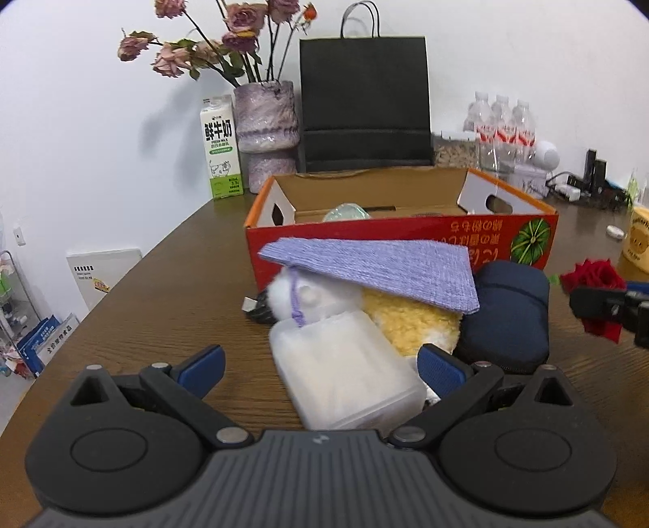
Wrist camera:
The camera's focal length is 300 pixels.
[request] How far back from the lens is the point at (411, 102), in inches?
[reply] approximately 20.1 inches
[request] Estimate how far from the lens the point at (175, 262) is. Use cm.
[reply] approximately 38.0 centimeters
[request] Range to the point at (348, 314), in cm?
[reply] approximately 18.7 centimeters
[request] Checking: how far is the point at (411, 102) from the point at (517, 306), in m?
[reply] approximately 0.480 meters
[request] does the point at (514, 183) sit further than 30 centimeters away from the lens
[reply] yes
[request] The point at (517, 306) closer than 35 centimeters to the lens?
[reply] yes
